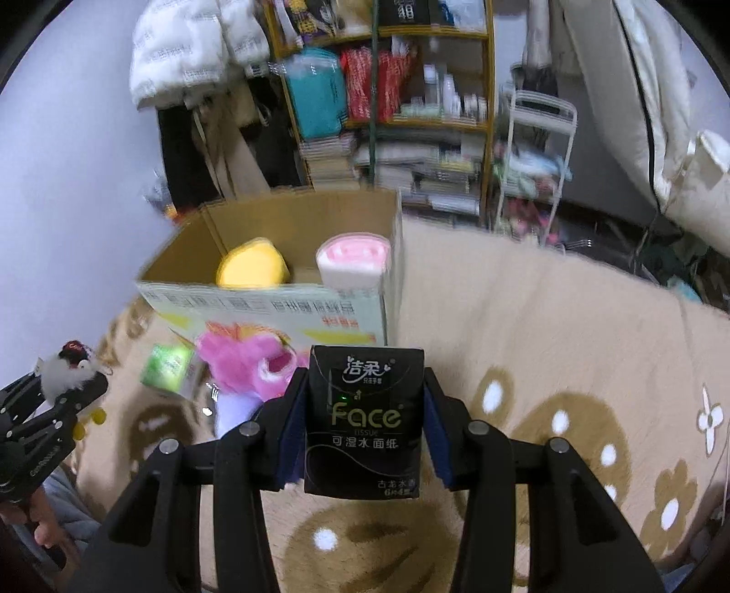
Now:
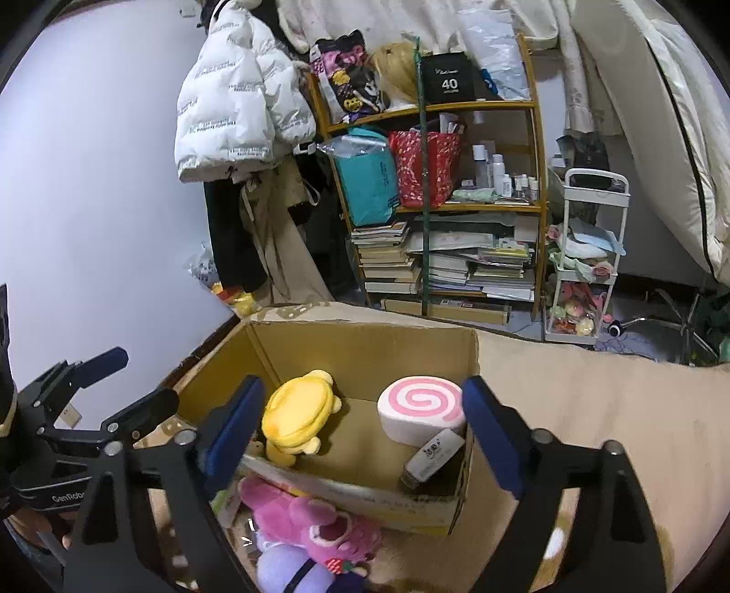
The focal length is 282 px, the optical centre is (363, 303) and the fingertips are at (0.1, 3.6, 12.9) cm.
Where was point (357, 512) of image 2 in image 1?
[301, 349]
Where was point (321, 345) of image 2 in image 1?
[268, 219]
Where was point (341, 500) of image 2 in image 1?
[284, 326]
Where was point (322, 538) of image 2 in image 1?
[270, 372]
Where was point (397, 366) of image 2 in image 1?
[332, 226]
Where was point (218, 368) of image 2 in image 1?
[178, 250]
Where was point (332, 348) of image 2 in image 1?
[277, 219]
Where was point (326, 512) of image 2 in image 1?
[273, 344]
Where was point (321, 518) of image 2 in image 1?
[268, 349]
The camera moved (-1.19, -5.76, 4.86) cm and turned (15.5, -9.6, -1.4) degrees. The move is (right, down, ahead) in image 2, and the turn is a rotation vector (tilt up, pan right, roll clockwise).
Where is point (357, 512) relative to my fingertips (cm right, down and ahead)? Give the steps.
Match in image 1: (301, 349)
Lens distortion: too large to triangulate
Estimated depth: about 16.2 cm
Right of the camera: about -0.4 cm
Down from the camera: about 15.1 cm
From the fingertips = (right, down, depth) - fingertips = (-0.4, 15.1, 16.2) - (0.1, 3.6, 12.9) = (-0.5, 11.5, 3.3) cm
Would the fingertips close on that exact spot? no
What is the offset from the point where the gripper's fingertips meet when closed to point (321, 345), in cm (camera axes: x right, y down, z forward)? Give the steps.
Match in image 1: (268, 219)
Lens distortion: too large to triangulate
Estimated depth: about 28.3 cm
Right of the camera: about -4.3 cm
Down from the camera: about 4.4 cm
From the fingertips = (right, down, depth) - fingertips = (-4.3, 4.4, 28.3) - (0.1, 3.6, 12.9) = (-4.4, 0.8, 15.4) cm
Would the fingertips close on that exact spot? no
